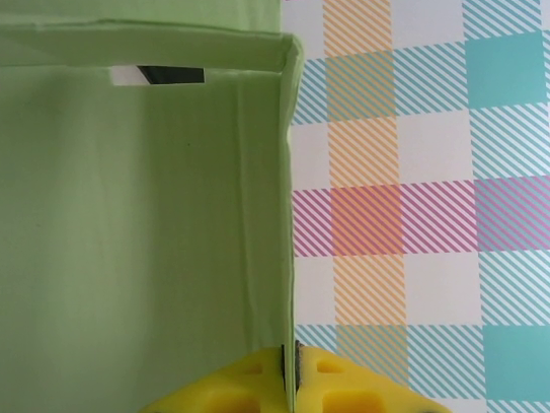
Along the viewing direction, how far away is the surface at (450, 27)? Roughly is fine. 0.50 m
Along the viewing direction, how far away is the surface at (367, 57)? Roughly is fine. 0.52 m
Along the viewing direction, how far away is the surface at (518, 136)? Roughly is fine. 0.47 m
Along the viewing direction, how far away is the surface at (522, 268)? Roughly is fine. 0.46 m
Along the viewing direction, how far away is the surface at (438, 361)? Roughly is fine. 0.47 m
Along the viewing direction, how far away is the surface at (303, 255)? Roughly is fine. 0.52 m
